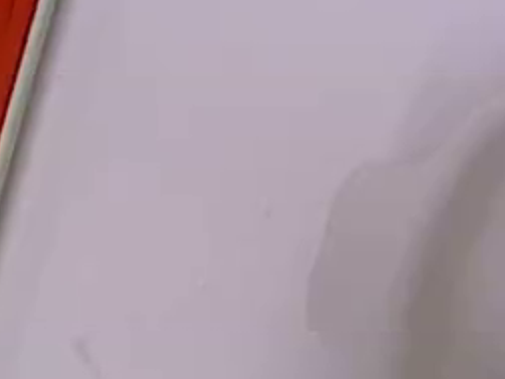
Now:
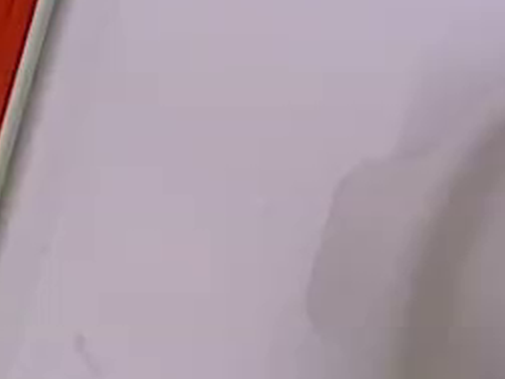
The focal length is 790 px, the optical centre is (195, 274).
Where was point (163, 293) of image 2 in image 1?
[163, 296]
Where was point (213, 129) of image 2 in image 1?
[213, 132]
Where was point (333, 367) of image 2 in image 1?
[333, 371]
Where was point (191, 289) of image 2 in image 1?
[191, 293]
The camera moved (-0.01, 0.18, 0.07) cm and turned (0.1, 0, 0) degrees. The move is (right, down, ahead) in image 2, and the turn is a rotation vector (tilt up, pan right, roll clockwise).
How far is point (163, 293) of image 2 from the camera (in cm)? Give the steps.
In image 1: (163, 296)
Lens distortion: small
Without the rotation = (163, 296) rotated by (-0.1, 0, 0) degrees = (163, 297)
Parallax in y = 297 − 293 = 4 px, too small to triangulate
Estimated depth ≈ 29.7 cm
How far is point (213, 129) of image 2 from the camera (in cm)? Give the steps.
In image 1: (213, 132)
Lens distortion: small
Without the rotation = (213, 132) rotated by (-0.1, 0, 0) degrees = (213, 133)
Parallax in y = 133 − 129 = 4 px, too small to triangulate
Estimated depth ≈ 29.4 cm
